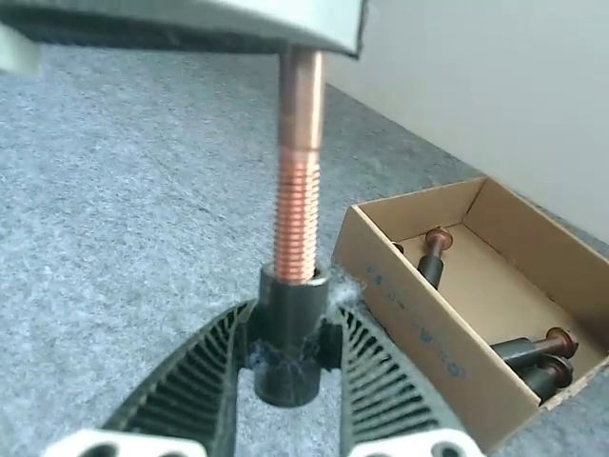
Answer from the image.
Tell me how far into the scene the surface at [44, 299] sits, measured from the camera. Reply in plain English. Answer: The surface at [44, 299] sits 24.2 centimetres from the camera.
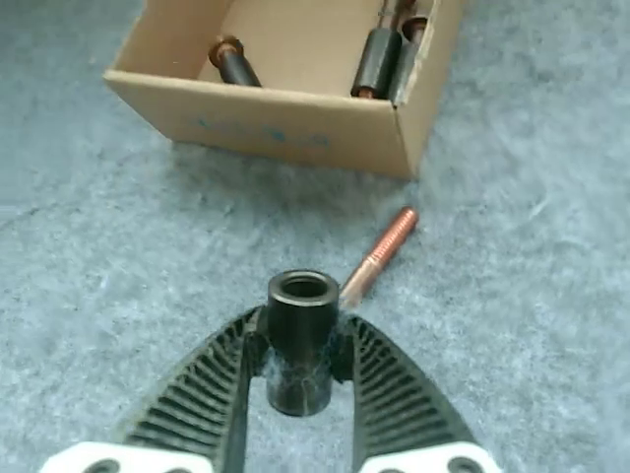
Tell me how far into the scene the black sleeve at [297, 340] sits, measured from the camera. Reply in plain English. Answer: The black sleeve at [297, 340] sits 10.9 centimetres from the camera.
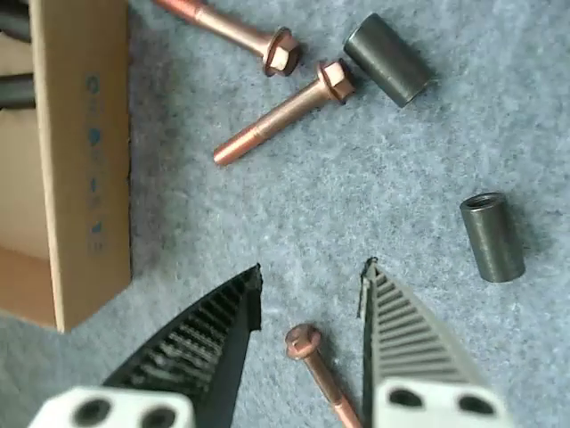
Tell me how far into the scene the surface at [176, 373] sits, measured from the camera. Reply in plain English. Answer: The surface at [176, 373] sits 8.5 centimetres from the camera.
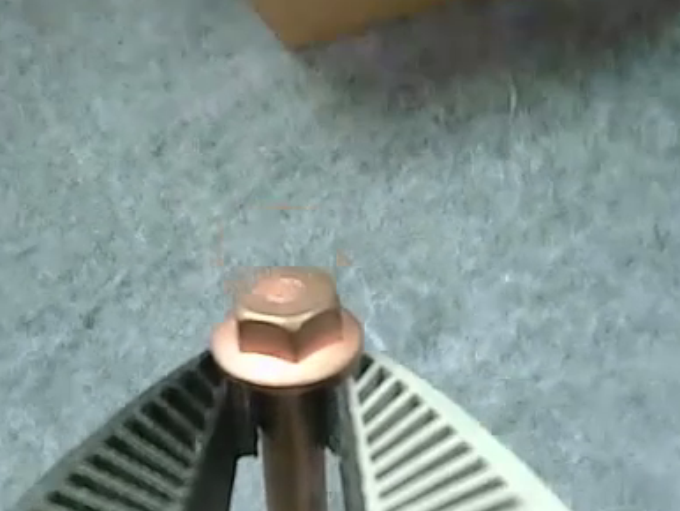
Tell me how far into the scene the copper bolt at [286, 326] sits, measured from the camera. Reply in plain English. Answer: The copper bolt at [286, 326] sits 10.9 centimetres from the camera.
